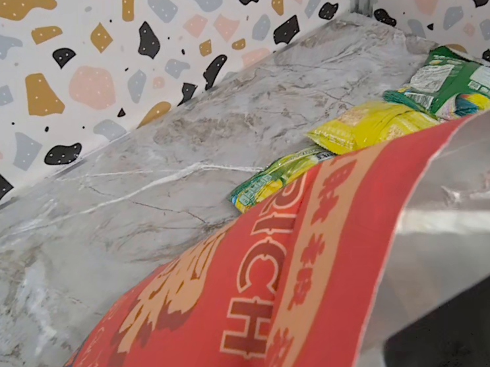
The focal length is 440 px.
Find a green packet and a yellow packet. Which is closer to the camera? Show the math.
Green packet: pixel (455, 85), depth ≈ 51.8 cm
Yellow packet: pixel (376, 122), depth ≈ 46.7 cm
Compare the depths: 46.7 < 51.8
Closer to the camera: yellow packet
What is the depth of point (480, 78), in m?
0.52
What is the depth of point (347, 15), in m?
0.74
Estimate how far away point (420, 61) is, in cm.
62.9
